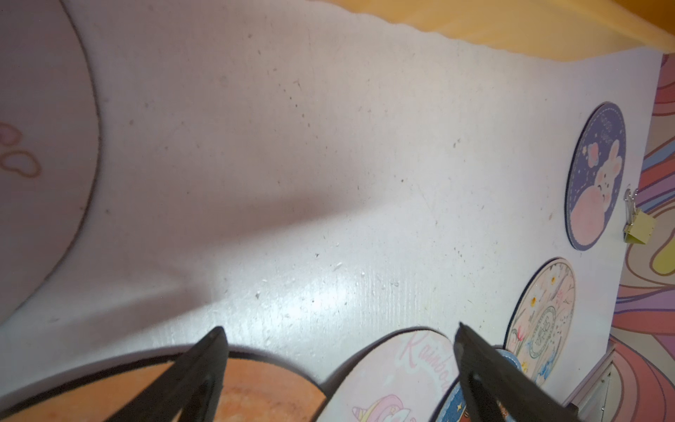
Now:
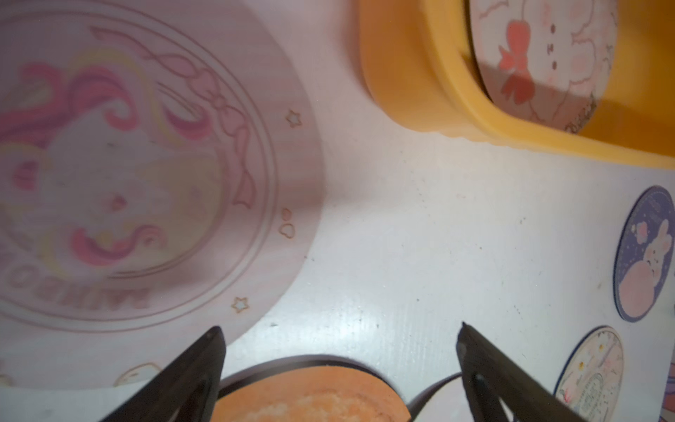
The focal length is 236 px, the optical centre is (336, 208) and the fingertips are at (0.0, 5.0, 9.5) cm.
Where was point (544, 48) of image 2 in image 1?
out of view
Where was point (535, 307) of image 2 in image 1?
[480, 247]
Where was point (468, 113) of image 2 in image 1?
out of view
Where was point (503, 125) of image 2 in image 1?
out of view
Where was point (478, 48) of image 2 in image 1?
out of view
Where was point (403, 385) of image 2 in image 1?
[313, 362]
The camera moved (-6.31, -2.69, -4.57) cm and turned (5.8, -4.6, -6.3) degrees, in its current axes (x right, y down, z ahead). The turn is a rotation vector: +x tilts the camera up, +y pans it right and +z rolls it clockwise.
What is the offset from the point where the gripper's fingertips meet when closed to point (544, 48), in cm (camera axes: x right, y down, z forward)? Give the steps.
Same point in image 1: out of view, so can't triangulate
Depth by eye ≈ 17.9 cm
Right of the camera ≈ 15.8 cm
Down from the camera ≈ -11.3 cm
Offset = (right, down, depth) - fingertips = (15.8, -11.3, 17.9) - (0.0, 5.0, 9.5) = (15.8, -16.3, 8.4) cm
Would the fingertips close on that exact spot? no
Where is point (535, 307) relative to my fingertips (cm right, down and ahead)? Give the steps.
Same point in image 1: (480, 247)
Lens distortion: small
Without the rotation = (480, 247) rotated by (-5.8, 4.6, 6.3) degrees = (505, 293)
Shift in x = 505 - 535 = -30 px
Pixels from centre = 505 - 336 = 169 px
Depth = (focal length * move right - pixels from centre * move ahead) / shift = (236 * (-6.31) - 169 * (-4.57)) / (-30) = (-1489.16 - (-772.33)) / (-30) = -716.83 / (-30) = 23.9 cm
Right of the camera ≈ 20.1 cm
Down from the camera ≈ 9.5 cm
Offset = (right, down, depth) - fingertips = (20.1, 9.5, 23.9) - (0.0, 5.0, 9.5) = (20.1, 4.5, 14.4) cm
Would the fingertips close on that exact spot? no
